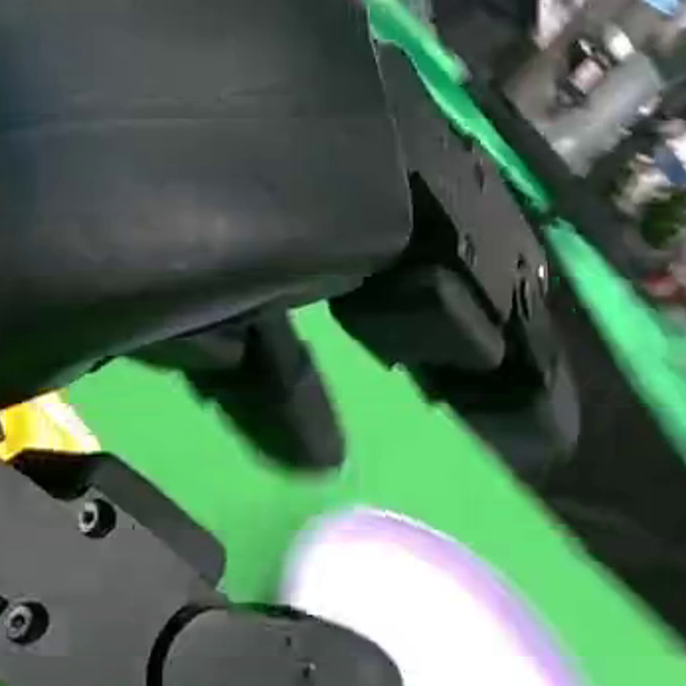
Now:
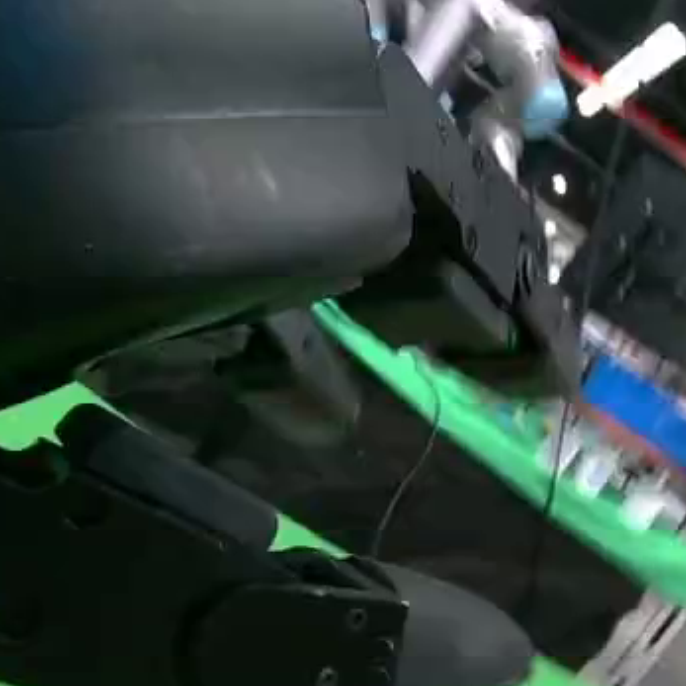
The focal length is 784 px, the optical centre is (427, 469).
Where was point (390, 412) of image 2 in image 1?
[589, 353]
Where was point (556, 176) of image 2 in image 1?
out of view
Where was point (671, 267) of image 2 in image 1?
out of view
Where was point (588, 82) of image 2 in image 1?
out of view
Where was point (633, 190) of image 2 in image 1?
out of view
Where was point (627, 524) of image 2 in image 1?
out of view
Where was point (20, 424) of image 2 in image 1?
hidden
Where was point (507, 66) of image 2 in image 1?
out of view
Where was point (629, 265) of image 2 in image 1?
out of view
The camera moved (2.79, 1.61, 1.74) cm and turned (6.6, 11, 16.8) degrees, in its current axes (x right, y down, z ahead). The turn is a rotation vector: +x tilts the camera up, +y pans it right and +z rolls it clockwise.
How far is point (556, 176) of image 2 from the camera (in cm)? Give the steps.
Same point in image 1: out of view, so can't triangulate
Estimated depth: about 492.7 cm
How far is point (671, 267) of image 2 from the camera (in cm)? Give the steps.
Same point in image 1: out of view, so can't triangulate
Estimated depth: about 234.3 cm
